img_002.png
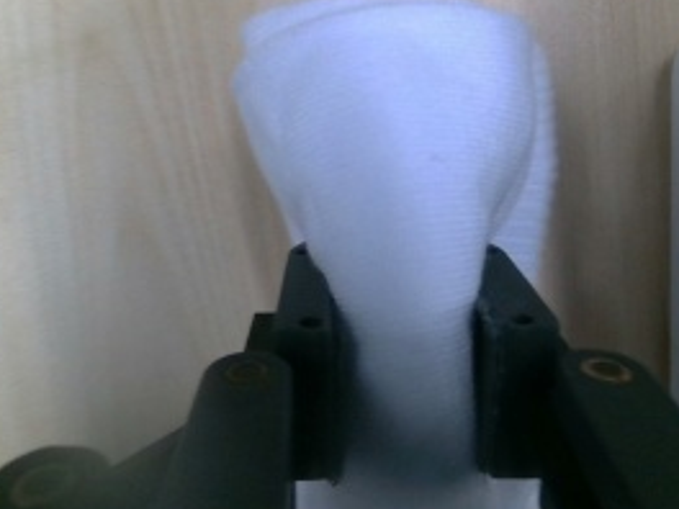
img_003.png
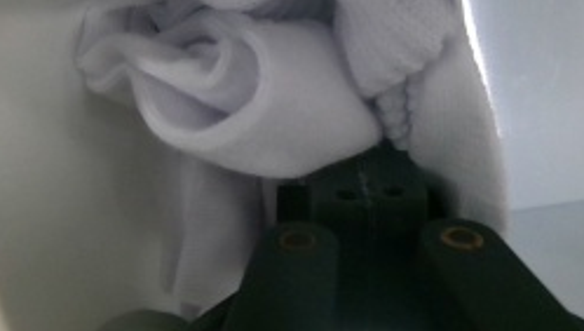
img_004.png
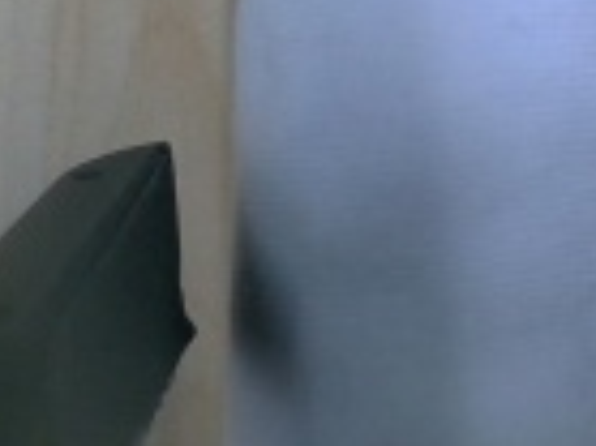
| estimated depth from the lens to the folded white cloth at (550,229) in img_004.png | 0.115 m |
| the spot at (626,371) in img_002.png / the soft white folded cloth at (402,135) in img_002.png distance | 0.046 m |
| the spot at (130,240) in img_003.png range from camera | 0.083 m |
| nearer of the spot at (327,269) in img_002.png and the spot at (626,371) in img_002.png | the spot at (626,371) in img_002.png |
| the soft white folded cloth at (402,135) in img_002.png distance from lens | 0.088 m |
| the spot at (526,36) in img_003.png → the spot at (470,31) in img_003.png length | 0.013 m |
